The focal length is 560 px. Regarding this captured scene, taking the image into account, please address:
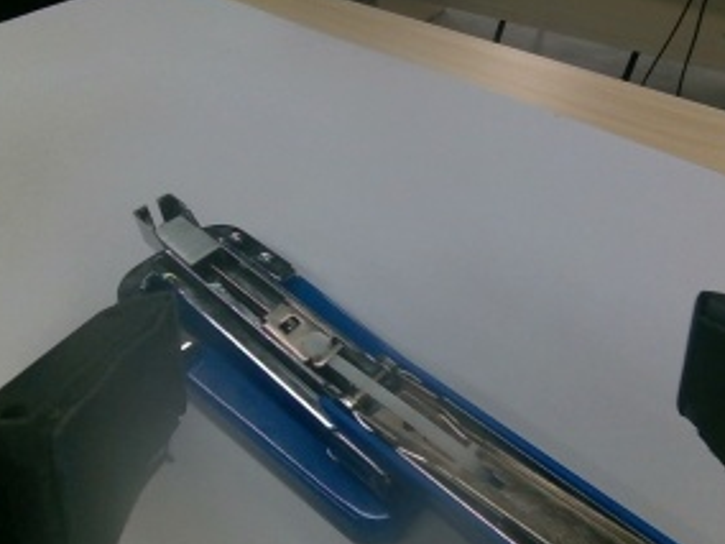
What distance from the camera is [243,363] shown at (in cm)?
17.2

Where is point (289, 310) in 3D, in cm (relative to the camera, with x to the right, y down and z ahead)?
(-2.2, 1.2, 16.8)

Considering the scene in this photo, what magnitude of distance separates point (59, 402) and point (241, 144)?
0.245 m

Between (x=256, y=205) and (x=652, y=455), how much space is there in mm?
184

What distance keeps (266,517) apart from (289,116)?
0.219 meters

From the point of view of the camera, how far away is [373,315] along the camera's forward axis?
0.676 feet

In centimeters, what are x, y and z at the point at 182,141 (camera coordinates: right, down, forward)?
(-9.5, -6.9, 29.7)

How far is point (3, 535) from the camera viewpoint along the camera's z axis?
0.194ft

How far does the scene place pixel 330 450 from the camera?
156 millimetres

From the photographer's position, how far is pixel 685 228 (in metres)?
0.228

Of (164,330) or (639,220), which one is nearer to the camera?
(164,330)

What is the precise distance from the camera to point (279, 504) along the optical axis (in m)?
0.158

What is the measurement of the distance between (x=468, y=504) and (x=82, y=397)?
0.294 ft

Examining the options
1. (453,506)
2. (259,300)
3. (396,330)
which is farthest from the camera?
(396,330)

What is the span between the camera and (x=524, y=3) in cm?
133.5

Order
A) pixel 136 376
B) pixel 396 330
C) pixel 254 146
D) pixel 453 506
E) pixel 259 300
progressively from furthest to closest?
pixel 254 146 > pixel 396 330 > pixel 259 300 > pixel 453 506 > pixel 136 376

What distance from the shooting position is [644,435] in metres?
0.166

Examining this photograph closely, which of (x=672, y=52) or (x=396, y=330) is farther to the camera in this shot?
(x=672, y=52)

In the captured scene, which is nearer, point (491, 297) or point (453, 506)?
point (453, 506)

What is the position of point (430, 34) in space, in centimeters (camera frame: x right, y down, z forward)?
(5.2, -18.3, 42.6)

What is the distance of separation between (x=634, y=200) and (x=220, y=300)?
183mm

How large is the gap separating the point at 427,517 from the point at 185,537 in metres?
0.067

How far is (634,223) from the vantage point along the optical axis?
0.759 feet
